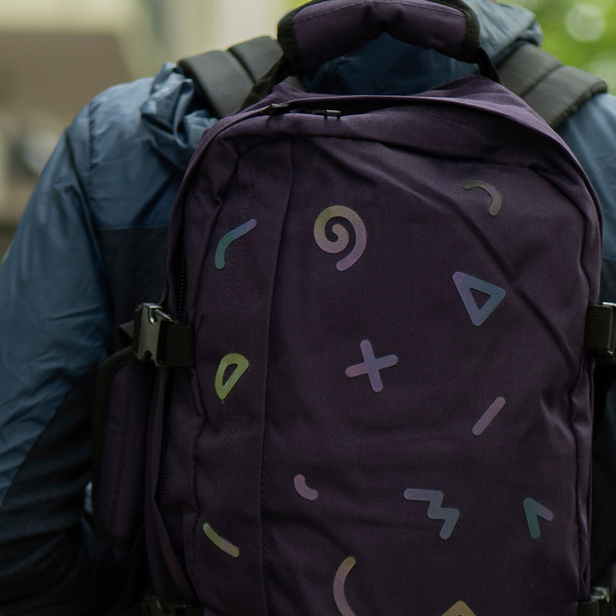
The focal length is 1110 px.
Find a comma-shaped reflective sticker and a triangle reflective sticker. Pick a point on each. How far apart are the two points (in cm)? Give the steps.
Comma-shaped reflective sticker: pixel (340, 235), depth ~ 68.8 cm
Triangle reflective sticker: pixel (470, 300), depth ~ 68.0 cm
Gap across the image ~ 8.9 cm
Depth gap = 68.8 - 68.0 = 0.8 cm
Straight-line distance = sqrt(gap across the image**2 + depth gap**2) = sqrt(8.9**2 + 0.8**2) = 8.9 cm
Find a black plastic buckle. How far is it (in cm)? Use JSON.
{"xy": [149, 332], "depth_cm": 74.0}
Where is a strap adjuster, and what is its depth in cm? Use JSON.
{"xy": [161, 337], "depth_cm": 73.1}
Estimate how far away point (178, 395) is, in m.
0.748
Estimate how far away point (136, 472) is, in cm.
78.4
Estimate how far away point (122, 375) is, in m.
0.773
